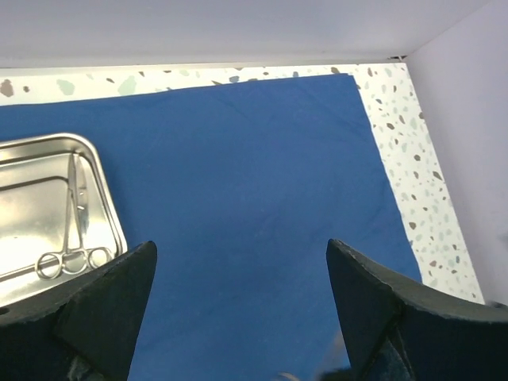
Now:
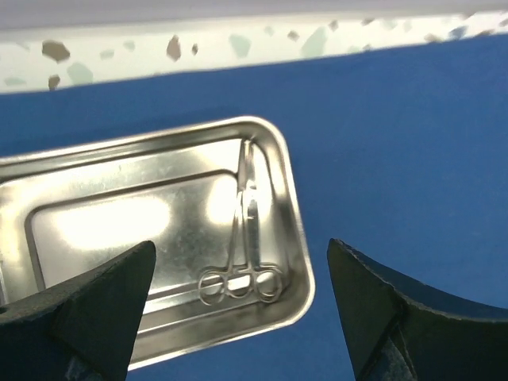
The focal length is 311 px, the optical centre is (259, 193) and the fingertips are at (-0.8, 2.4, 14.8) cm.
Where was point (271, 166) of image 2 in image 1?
[95, 171]
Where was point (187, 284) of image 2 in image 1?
[25, 268]
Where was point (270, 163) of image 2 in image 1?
[94, 169]
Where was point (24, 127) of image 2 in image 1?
out of view
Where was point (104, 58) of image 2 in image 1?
out of view
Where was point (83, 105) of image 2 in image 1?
out of view
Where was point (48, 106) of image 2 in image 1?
out of view
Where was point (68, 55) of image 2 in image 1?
out of view
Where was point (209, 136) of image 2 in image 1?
[39, 151]
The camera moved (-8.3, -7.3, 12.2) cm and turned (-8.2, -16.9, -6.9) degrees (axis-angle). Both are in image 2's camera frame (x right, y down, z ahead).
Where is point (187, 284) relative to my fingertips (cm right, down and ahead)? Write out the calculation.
In image 1: (25, 268)
Lens distortion: small
Corrected for the turn = (25, 268) rotated by (8.2, 16.9, 6.9) degrees = (144, 196)
Disparity in y = 196 - 284 = -88 px
Pixels from centre = 196 - 193 = 3 px
Depth = (focal length × move down - pixels from centre × move ahead) / disparity = (311 × (-7.3) - 3 × 12.2) / (-88) = (-2270.3 - 36.6) / (-88) = -2306.9 / (-88) = 26.2 cm
Right of the camera = (x - centre x) × depth / focal length = (187 - 259) × 26.2 / 311 = -6.1 cm
Down from the camera = (y - centre y) × depth / focal length = (284 - 193) × 26.2 / 311 = 7.7 cm
From the fingertips = (right, down, depth) - fingertips = (-6.1, 7.7, 26.2) - (-0.8, 2.4, 14.8) = (-5.3, 5.3, 11.4) cm
Between the fingers? no
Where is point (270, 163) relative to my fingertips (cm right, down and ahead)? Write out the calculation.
In image 1: (94, 169)
Lens distortion: small
Corrected for the turn = (94, 169) rotated by (8.2, 16.9, 6.9) degrees = (202, 115)
Disparity in x = 202 - 270 = -68 px
Pixels from centre = 202 - 259 = -57 px
Depth = (focal length × move right - pixels from centre × move ahead) / disparity = (311 × (-8.3) - (-57) × 12.2) / (-68) = (-2581.3 - (-695.4)) / (-68) = -1885.9 / (-68) = 27.7 cm
Right of the camera = (x - centre x) × depth / focal length = (270 - 259) × 27.7 / 311 = 1.0 cm
Down from the camera = (y - centre y) × depth / focal length = (163 - 193) × 27.7 / 311 = -2.7 cm
From the fingertips = (right, down, depth) - fingertips = (1.0, -2.7, 27.7) - (-0.8, 2.4, 14.8) = (1.8, -5.1, 12.9) cm
Between the fingers? no
